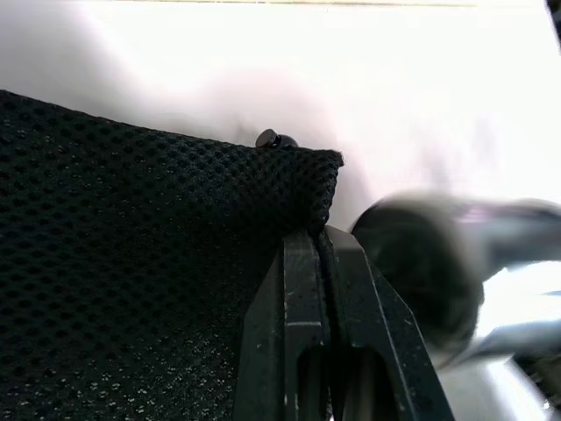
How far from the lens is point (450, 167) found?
0.272 meters

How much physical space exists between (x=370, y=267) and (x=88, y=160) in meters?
0.081

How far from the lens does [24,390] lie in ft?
0.273

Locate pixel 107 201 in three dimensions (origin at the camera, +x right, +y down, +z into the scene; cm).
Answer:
(-4.9, -0.3, 9.7)

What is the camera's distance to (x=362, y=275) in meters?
0.068

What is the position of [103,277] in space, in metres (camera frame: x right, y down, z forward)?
(-0.049, 0.018, 0.095)

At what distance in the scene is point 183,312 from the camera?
98 millimetres

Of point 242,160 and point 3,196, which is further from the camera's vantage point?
point 242,160

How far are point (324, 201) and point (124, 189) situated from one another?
5.7cm

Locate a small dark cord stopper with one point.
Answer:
[272,139]

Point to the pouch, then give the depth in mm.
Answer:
(131, 281), 97 mm

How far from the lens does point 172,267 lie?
0.100 metres

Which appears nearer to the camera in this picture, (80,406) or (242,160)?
(80,406)

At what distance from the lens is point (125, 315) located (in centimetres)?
9.5

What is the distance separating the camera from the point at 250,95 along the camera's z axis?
171 mm

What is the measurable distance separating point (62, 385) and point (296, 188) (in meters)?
0.081

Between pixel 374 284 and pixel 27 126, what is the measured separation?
0.317 feet

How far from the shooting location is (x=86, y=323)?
0.091 metres
